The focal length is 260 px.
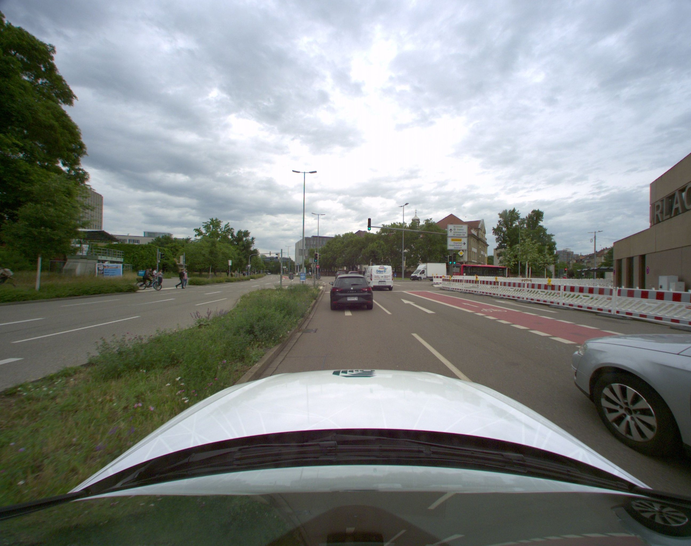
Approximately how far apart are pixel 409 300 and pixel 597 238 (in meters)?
72.0

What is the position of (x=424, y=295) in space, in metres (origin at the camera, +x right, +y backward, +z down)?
(4.75, -16.51, 1.52)

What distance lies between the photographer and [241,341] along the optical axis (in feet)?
14.3

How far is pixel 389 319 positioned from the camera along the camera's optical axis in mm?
8563

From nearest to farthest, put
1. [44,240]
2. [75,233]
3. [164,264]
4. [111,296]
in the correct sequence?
[44,240] < [75,233] < [111,296] < [164,264]

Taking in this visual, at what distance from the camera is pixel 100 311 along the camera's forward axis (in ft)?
33.6

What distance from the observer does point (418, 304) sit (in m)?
12.1

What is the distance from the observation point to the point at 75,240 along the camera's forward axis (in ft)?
52.1

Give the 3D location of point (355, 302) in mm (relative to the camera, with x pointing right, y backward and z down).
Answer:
(179, -9348, 1098)

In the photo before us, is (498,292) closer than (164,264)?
Yes

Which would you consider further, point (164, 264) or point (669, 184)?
point (164, 264)

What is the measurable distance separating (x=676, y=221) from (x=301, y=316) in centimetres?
2110

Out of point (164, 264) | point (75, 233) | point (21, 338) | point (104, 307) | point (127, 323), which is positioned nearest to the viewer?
point (21, 338)

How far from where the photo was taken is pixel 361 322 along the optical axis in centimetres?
802

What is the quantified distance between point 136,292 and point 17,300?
682 cm

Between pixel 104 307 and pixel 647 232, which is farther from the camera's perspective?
pixel 647 232

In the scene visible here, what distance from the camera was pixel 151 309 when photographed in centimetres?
1070

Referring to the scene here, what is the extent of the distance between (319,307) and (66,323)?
26.1 feet

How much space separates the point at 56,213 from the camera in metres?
13.6

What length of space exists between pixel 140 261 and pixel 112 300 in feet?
132

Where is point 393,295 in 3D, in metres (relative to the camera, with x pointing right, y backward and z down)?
(2.81, -16.71, 1.54)

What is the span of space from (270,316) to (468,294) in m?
16.5

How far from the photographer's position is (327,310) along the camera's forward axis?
10740 millimetres
